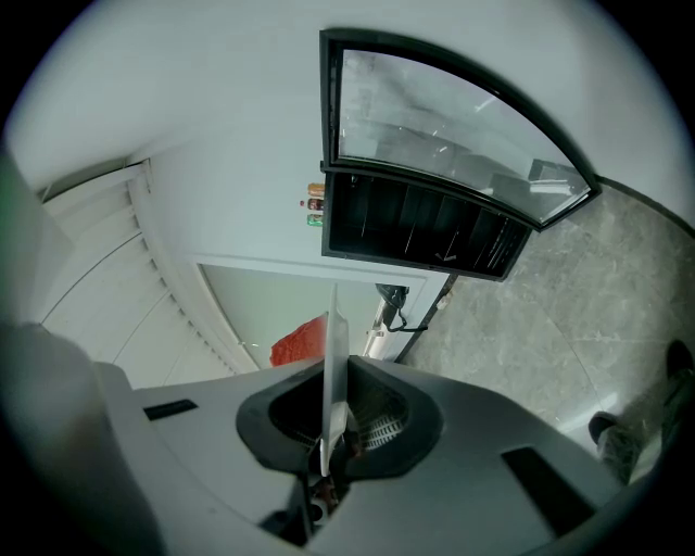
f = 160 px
Of the spot at pixel (252, 300) and the spot at pixel (445, 373), which lies nearer to the camera? Format: JSON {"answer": "spot at pixel (445, 373)"}
Of the two, the spot at pixel (306, 188) and the spot at pixel (417, 286), which one is farther back? Format: JSON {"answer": "spot at pixel (417, 286)"}
How far away from the viewer does the spot at pixel (489, 245) sit in inches? Format: JSON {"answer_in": 30.8}
So how far away from us is the spot at pixel (239, 190) in this picture in inches? Format: JSON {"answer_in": 32.5}
distance from camera to the spot at pixel (378, 130) in inches? Format: JSON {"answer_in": 15.3}
Distance between the spot at pixel (489, 245) and the spot at pixel (306, 188) please
[inches] Format: JSON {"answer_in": 43.3}
